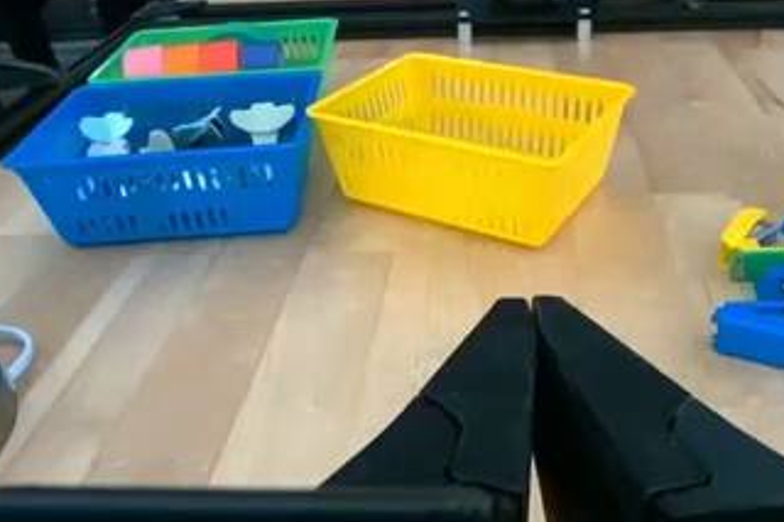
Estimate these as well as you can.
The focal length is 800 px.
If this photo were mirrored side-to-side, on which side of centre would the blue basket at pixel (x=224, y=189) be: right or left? right
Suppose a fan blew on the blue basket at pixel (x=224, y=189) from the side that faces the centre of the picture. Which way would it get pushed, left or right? left
